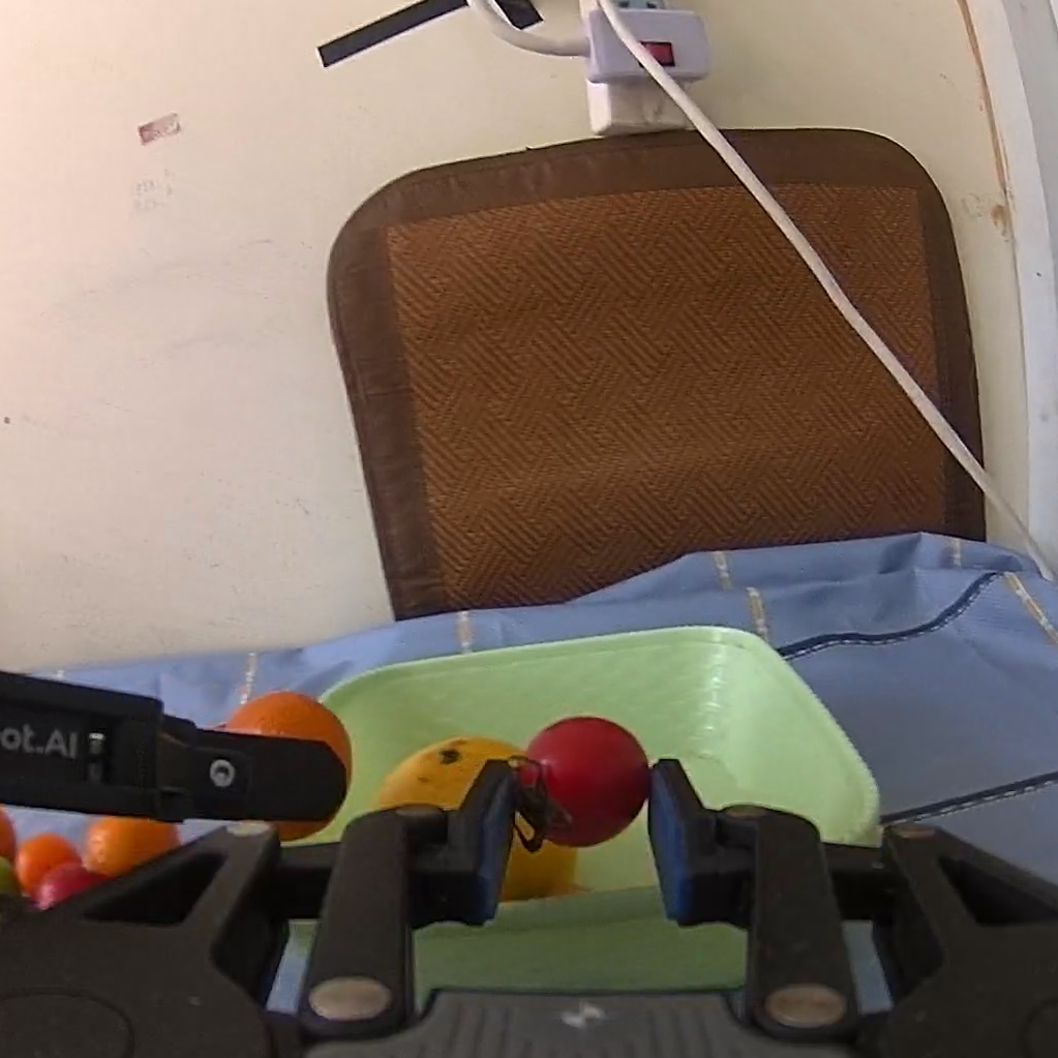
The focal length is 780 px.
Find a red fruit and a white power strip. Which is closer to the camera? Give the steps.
Red fruit: at (593, 781), depth ≈ 13.5 cm
White power strip: at (647, 47), depth ≈ 32.7 cm
Depths: 13.5 < 32.7
Closer to the camera: red fruit
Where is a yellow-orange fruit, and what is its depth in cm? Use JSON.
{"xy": [441, 771], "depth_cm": 20.3}
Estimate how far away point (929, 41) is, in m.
0.38
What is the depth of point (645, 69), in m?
0.33
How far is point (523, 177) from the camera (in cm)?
38.1
